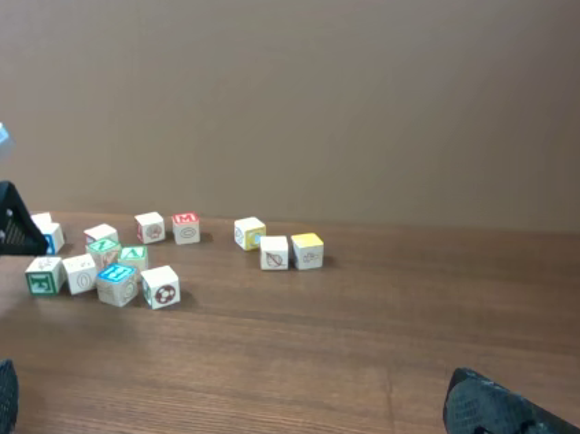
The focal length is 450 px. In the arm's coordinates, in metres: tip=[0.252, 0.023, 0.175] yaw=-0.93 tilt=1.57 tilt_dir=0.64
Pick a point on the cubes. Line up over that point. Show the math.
Cubes: pixel (119, 277)
Spot straight below the gripper: below the picture
Gap right in the picture ≈ -0.117 m
Gap up in the picture ≈ 0.312 m
Picture right, in the arm's axes = (cos(yaw), sin(yaw)) = (cos(-0.93), sin(-0.93)) = (0.598, -0.802)
Picture up, in the arm's axes = (-sin(yaw), cos(yaw)) = (0.802, 0.598)
Move = gap right × picture right + gap up × picture up = -0.117 × (0.598, -0.802) + 0.312 × (0.802, 0.598) = (0.180, 0.280) m
Target = tip + move = (0.252, 0.023) + (0.180, 0.280) = (0.432, 0.303) m
Length of the move = √(0.180² + 0.280²) = 0.333 m
Lined up before the move (within 0.02 m)? 0.333 ≥ 0.02, so no
